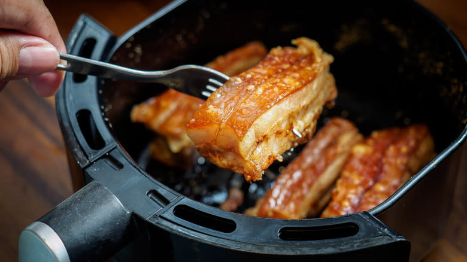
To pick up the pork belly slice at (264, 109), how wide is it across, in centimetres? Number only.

4.5

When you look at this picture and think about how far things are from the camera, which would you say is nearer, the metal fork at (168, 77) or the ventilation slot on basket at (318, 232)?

ventilation slot on basket

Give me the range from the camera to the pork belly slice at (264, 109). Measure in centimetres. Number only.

32.7

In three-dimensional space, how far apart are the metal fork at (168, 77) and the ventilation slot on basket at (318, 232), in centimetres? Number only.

11.3

